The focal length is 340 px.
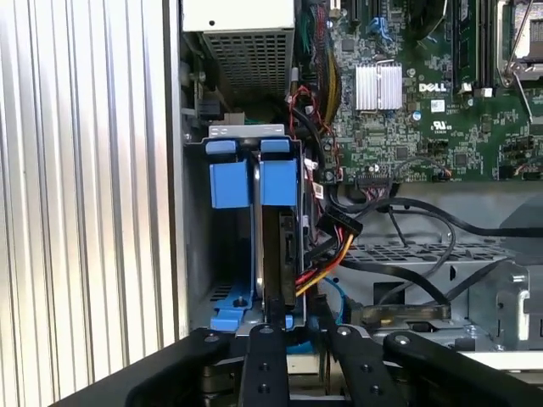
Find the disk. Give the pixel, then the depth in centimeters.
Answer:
(277, 255), 20.4 centimeters

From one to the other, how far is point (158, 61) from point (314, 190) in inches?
8.56

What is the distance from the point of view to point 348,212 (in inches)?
13.04

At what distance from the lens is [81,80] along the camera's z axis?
0.352 metres

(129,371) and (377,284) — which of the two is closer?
(129,371)

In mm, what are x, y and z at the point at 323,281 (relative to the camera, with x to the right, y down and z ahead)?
(38, 52, 239)

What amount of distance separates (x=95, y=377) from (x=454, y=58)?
19.46 inches

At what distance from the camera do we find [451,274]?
255mm

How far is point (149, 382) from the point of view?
0.086 metres

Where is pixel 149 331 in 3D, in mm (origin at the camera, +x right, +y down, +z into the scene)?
(-130, 133, 358)

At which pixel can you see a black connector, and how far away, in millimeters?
(341, 225), 193 millimeters

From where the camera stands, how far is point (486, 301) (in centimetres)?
23.0

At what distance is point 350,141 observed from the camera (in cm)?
33.0

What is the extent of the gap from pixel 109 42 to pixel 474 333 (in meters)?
0.424

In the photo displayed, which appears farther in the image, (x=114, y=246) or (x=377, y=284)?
(x=114, y=246)

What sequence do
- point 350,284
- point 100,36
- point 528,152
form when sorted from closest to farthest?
point 350,284 < point 528,152 < point 100,36

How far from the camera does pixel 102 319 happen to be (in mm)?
358

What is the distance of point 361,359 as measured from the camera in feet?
0.308

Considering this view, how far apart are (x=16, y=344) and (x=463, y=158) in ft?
1.666
